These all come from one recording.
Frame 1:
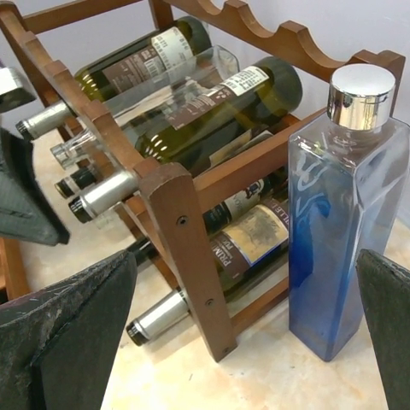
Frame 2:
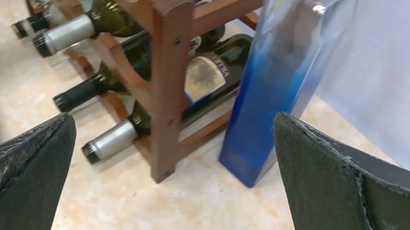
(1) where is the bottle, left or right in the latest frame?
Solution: Right.
